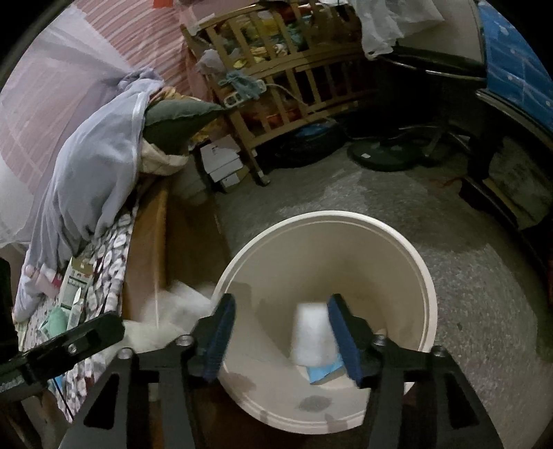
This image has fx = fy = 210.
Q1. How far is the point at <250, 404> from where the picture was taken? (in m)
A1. 0.170 metres.

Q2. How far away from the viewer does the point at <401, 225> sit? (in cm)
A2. 62.3 centimetres.

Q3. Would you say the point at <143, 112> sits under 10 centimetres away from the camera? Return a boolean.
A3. False

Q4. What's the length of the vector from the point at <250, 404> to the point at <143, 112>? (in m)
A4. 0.457 metres.

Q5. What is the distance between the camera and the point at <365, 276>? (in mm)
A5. 342 millimetres.

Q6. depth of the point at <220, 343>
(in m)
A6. 0.086 metres.

